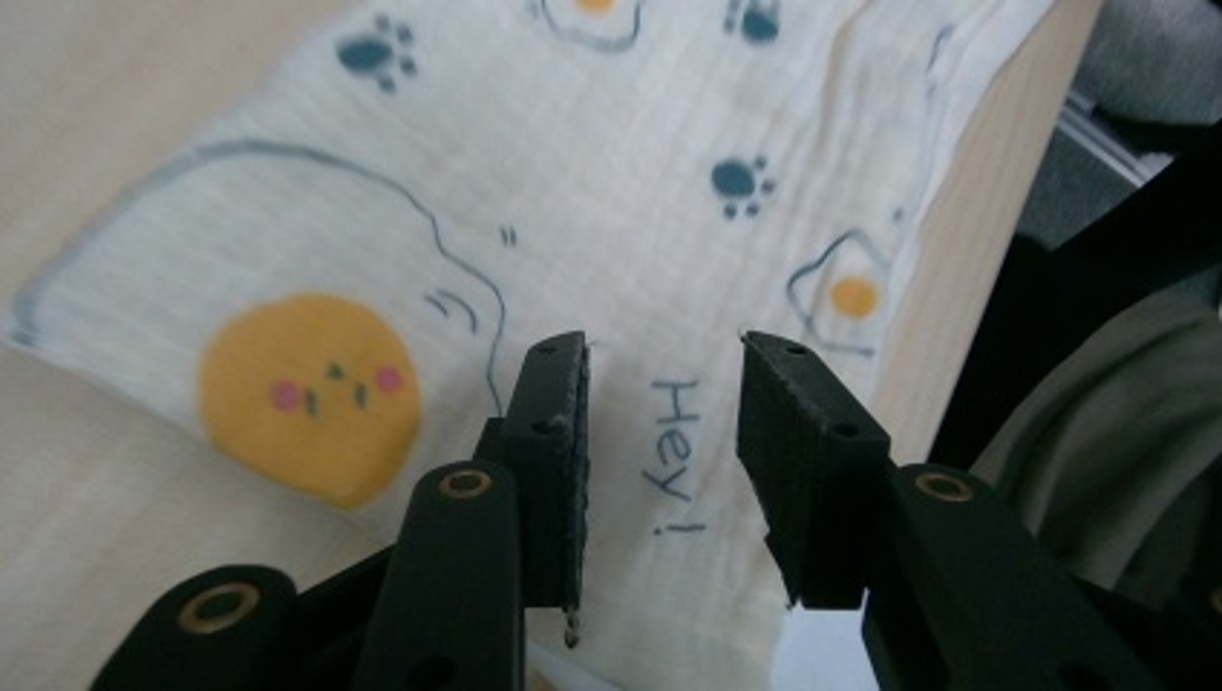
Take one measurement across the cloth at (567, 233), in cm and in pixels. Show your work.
Actual size ≈ 15.6 cm
Opposite edges: (248, 102), (877, 361)
Size in pixels = sqrt((877 - 248)^2 + (361 - 102)^2) = 680 px
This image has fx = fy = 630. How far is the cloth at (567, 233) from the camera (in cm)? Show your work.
Distance from the camera = focal length * actual size / size in pixels = 630 * 15.6 / 680 = 14.5 cm
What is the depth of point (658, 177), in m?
0.152
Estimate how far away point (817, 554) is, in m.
0.077
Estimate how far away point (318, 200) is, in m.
0.132
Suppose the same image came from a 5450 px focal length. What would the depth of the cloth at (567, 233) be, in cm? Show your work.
Distance from the camera = focal length * actual size / size in pixels = 5450 * 15.6 / 680 = 125.0 cm
